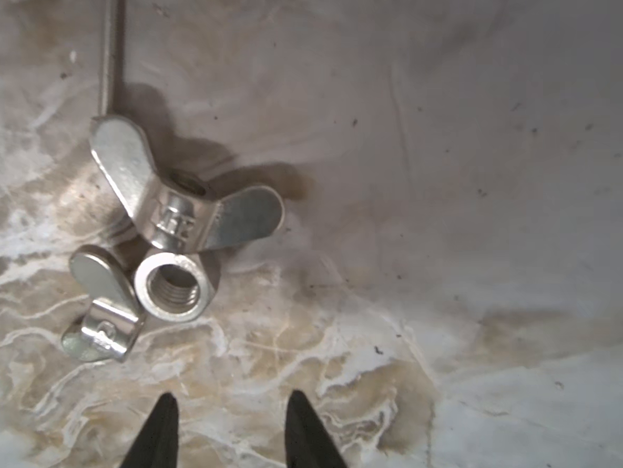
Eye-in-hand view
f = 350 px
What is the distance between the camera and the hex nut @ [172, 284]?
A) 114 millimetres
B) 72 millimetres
A
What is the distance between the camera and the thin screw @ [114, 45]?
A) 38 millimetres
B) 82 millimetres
B
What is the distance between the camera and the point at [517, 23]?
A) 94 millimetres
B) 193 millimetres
A
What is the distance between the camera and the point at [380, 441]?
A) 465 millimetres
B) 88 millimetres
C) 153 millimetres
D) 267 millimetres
C
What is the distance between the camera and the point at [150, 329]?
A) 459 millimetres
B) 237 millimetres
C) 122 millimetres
C
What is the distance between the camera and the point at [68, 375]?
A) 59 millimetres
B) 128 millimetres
B
